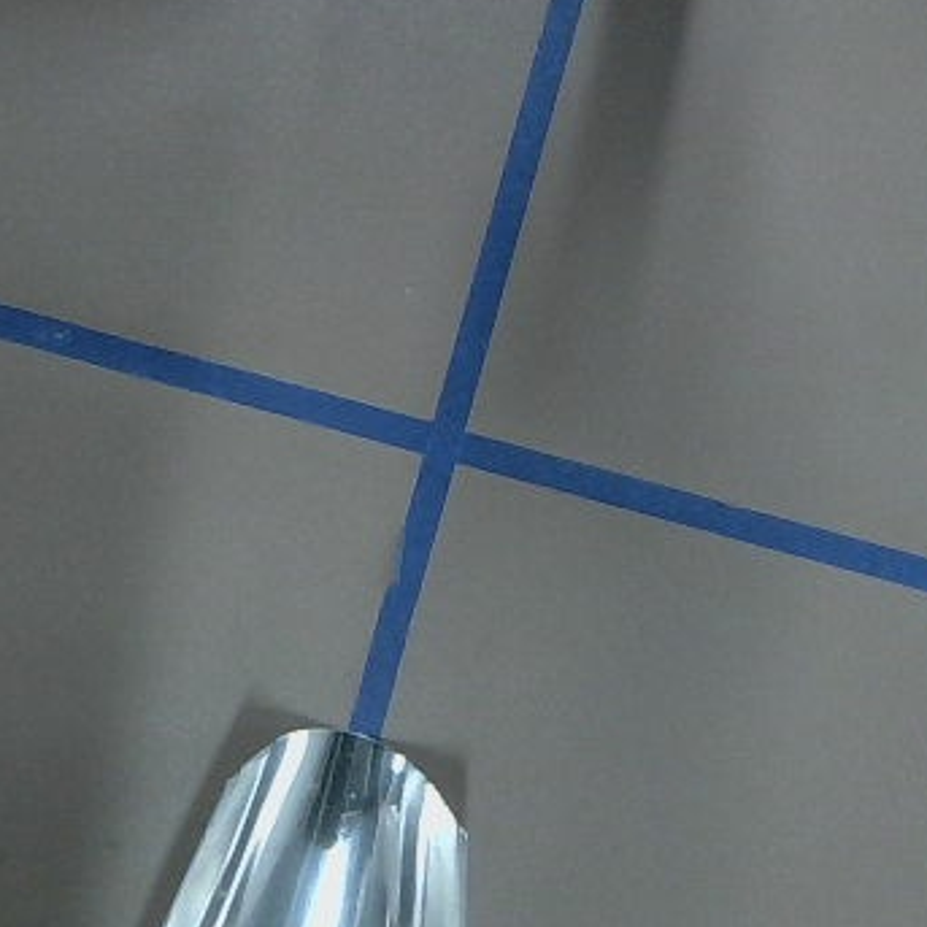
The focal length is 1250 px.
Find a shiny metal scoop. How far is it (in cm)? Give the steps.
Position in the image: (328, 860)
Edge pixels: (195, 852), (463, 852)
Size in the image = 463 - 195 = 268 px
Actual size ≈ 7.6 cm
Distance from the camera = focal length * actual size / size in the image = 1250 * 7.6 / 268 = 35.4 cm
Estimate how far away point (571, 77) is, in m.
0.381
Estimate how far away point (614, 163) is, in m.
0.381
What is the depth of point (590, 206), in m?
0.380
